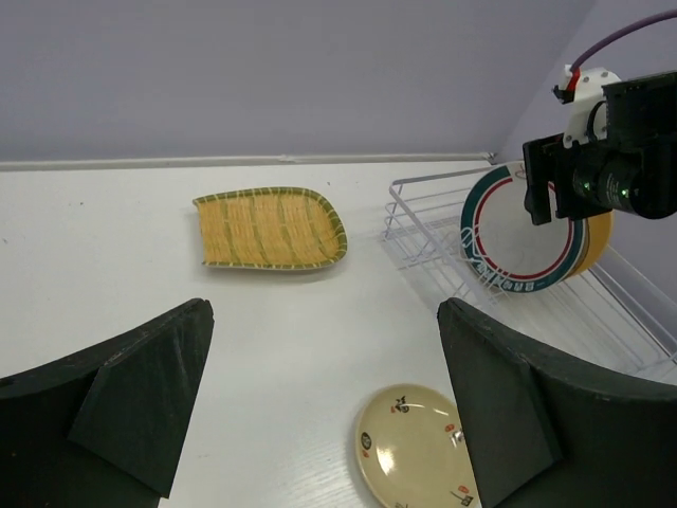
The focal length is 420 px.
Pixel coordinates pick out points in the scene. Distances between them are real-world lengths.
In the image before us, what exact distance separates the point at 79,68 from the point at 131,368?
2.013 ft

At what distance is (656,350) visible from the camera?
0.684 meters

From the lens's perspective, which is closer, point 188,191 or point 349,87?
point 188,191

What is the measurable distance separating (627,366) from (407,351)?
37.5cm

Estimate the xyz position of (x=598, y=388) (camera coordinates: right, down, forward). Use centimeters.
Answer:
(4.2, 2.1, 6.7)

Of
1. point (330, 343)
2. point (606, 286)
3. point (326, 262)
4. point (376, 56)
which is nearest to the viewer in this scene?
point (330, 343)

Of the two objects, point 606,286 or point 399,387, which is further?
point 606,286

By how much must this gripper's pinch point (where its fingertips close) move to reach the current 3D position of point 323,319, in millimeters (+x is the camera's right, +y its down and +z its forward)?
(-19, 62, 401)

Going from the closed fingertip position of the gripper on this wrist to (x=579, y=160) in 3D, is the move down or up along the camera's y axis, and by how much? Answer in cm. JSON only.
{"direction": "up", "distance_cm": 12.1}

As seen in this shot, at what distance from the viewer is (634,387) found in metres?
0.068

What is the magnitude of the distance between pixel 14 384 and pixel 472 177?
92.6 centimetres

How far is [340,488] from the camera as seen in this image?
41.7 centimetres

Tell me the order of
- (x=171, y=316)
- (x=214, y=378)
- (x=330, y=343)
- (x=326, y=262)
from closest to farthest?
1. (x=171, y=316)
2. (x=214, y=378)
3. (x=330, y=343)
4. (x=326, y=262)

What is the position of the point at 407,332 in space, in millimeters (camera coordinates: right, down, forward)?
(92, 101, 573)

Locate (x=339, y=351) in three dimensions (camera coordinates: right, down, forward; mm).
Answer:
(-3, 116, 523)

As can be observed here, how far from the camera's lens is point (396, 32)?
0.678m

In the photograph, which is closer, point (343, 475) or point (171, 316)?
point (171, 316)

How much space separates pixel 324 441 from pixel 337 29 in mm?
588

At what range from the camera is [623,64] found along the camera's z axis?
748mm

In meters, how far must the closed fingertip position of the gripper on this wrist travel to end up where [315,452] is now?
0.341

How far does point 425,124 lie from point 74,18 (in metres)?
0.619

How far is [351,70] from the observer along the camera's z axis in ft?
2.306

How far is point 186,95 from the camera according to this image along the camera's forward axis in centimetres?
62.9

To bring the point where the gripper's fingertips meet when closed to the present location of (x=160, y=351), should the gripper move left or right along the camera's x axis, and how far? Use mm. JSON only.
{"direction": "left", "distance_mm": 42}

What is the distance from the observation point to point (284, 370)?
487 millimetres

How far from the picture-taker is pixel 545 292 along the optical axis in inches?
27.87

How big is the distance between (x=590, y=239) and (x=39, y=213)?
741 millimetres
